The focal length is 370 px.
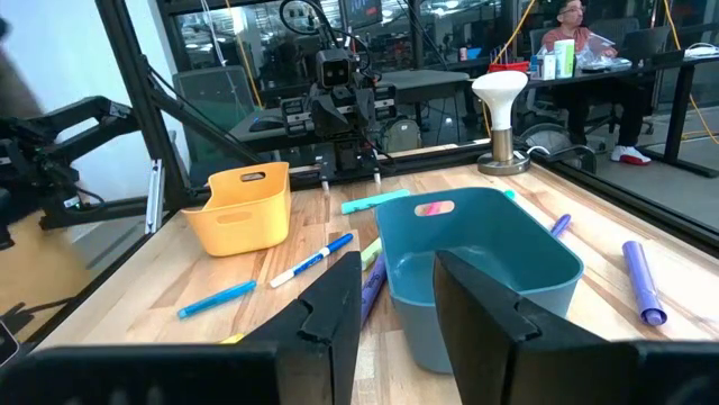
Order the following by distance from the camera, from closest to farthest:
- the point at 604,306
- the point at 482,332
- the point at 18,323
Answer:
the point at 482,332 < the point at 604,306 < the point at 18,323

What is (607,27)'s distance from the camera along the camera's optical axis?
8.411ft

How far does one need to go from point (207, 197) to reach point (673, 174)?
323.4 centimetres

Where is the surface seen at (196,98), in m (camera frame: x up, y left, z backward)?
(0.769, 1.259, -2.658)

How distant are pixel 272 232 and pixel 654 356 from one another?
51.1 centimetres

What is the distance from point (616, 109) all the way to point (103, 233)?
3733 millimetres

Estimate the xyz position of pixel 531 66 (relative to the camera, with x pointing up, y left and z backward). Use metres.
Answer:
(0.885, -1.071, -2.349)

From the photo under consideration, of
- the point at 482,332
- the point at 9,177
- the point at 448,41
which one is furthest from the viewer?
the point at 448,41

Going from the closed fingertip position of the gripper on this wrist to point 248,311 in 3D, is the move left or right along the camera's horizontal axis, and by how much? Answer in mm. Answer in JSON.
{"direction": "left", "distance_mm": 142}

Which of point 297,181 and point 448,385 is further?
point 297,181

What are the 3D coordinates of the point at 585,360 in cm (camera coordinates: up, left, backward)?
(-1.8, -2.6, -4.2)

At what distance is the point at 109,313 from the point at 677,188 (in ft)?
10.46

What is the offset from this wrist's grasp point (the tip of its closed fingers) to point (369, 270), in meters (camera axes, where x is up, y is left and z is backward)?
(-0.064, 0.008, -0.334)

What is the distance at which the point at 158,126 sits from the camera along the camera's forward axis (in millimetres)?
691

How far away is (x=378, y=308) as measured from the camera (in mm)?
376

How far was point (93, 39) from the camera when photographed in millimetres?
2867

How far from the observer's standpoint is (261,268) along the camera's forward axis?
0.48 meters

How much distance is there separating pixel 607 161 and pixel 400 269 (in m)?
3.42

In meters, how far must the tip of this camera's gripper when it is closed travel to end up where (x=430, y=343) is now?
0.19

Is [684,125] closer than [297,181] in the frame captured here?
No

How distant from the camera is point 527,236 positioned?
13.59 inches

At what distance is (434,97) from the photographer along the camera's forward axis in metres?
1.16

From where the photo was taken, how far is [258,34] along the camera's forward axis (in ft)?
11.12

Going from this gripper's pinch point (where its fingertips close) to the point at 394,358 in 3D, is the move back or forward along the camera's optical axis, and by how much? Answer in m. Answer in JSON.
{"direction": "forward", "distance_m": 0.202}

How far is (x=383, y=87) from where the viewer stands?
585 millimetres

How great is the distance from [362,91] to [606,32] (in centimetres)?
283.8
